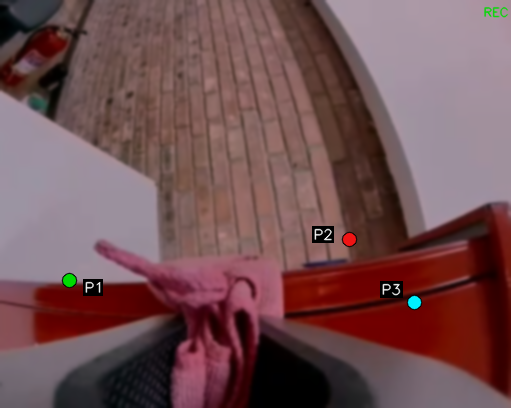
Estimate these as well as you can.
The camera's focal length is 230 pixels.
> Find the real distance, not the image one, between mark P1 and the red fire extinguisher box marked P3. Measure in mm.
Around 472 mm
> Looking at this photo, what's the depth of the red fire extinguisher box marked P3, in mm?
Around 118 mm
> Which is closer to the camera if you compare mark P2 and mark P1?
Mark P1
